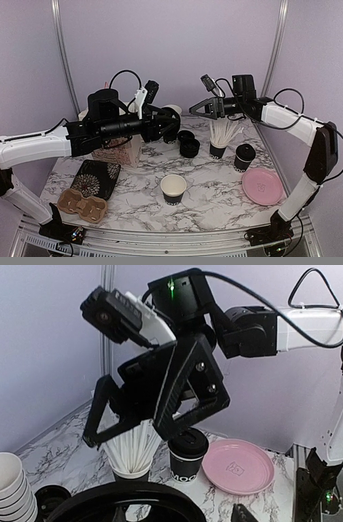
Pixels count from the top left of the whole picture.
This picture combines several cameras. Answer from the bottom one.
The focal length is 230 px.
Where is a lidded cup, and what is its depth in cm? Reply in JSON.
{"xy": [187, 457], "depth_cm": 46.3}
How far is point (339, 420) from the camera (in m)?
0.359
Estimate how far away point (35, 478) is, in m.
0.468
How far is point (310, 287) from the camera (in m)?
0.487
